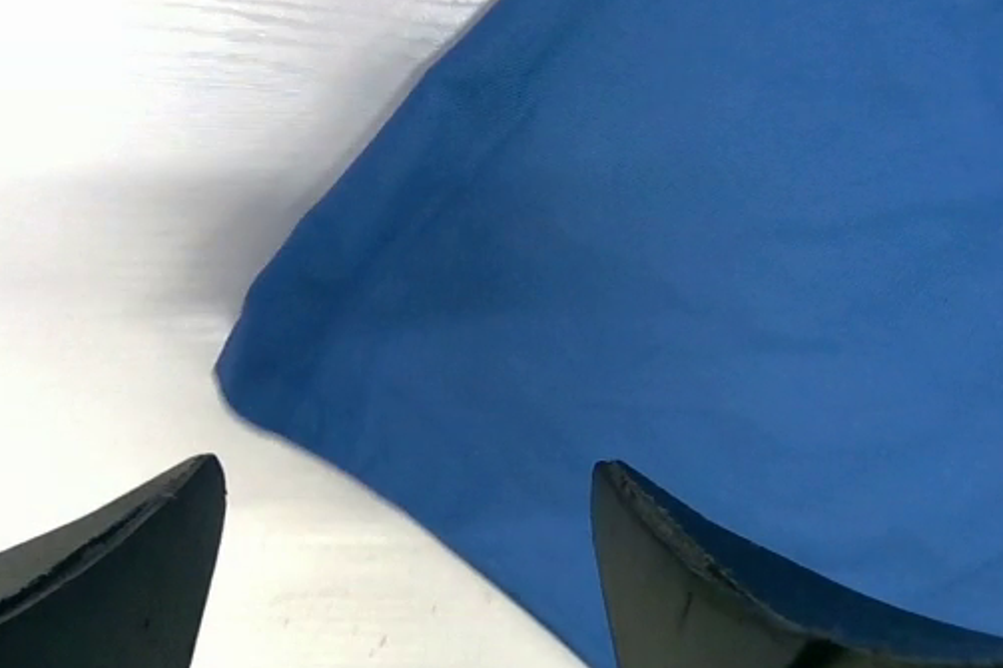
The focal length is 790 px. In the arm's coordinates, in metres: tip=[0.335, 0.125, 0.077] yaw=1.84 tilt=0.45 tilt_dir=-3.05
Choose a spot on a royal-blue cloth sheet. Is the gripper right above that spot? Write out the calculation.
Royal-blue cloth sheet: pixel (716, 218)
Where the gripper would land: (401, 348)
Offset right in the image ≈ 0.081 m
Offset up in the image ≈ 0.033 m
Image right, in the arm's axes = (cos(yaw), sin(yaw)) = (cos(1.84), sin(1.84)) = (-0.266, 0.964)
Image up, in the arm's axes = (-sin(yaw), cos(yaw)) = (-0.964, -0.266)
Move = offset right * image right + offset up * image up = 0.081 * (-0.266, 0.964) + 0.033 * (-0.964, -0.266) = (-0.053, 0.069) m
New position = tip + move = (0.335, 0.125) + (-0.053, 0.069) = (0.282, 0.194) m
Distance to move = sqrt((-0.053)^2 + 0.069^2) = 0.087 m
Lined up (within 0.02 m)? 0.087 >= 0.02, so no
